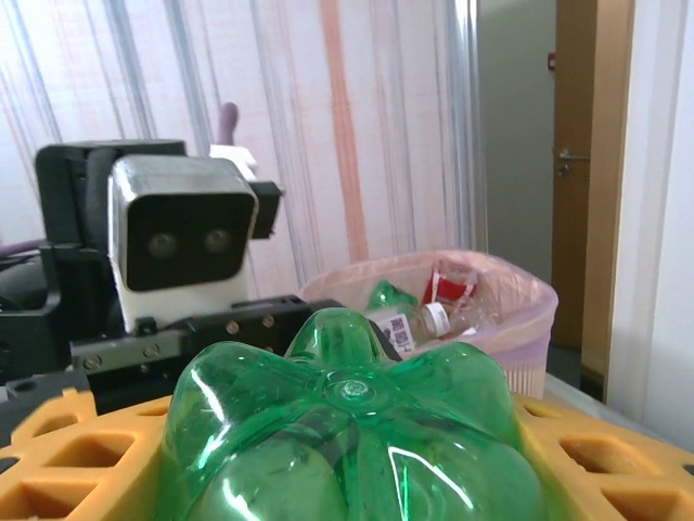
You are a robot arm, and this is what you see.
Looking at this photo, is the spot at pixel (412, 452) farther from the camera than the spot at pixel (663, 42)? No.
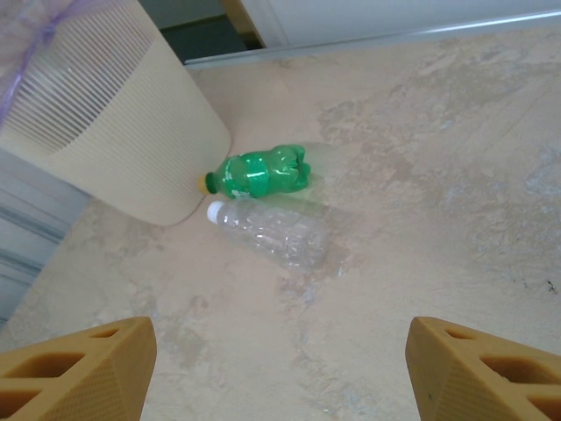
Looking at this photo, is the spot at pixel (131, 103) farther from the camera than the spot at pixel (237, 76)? No.
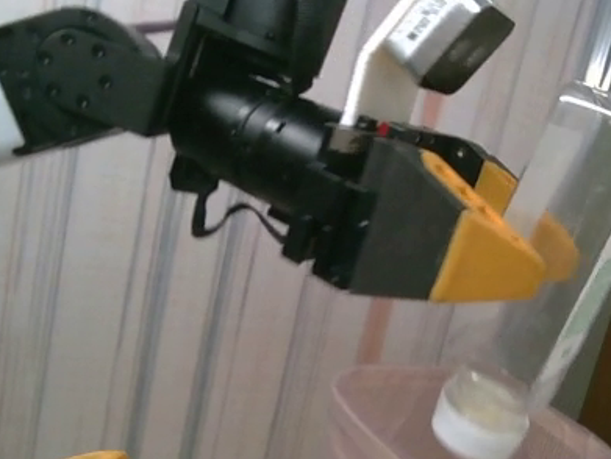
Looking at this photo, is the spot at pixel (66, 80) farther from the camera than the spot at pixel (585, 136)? Yes.
